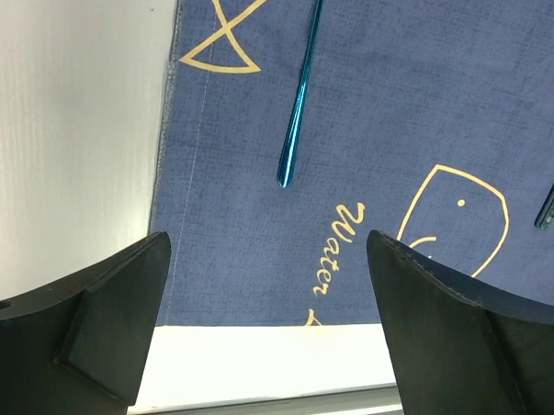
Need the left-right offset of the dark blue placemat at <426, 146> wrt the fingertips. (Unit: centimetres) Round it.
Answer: 13 cm right.
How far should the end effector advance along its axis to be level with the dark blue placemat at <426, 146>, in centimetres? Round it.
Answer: 14 cm.
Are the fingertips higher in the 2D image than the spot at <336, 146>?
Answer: No.
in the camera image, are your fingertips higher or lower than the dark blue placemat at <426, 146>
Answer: Lower.
